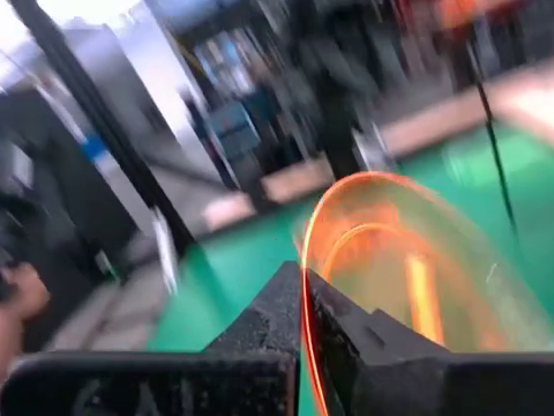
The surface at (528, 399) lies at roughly 3.7 cm from the camera.
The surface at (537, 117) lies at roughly 29.0 cm from the camera.
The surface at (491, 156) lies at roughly 53.2 cm from the camera.
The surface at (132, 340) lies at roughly 55.8 cm from the camera.
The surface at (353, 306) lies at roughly 7.6 cm from the camera.
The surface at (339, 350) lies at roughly 6.9 cm from the camera.
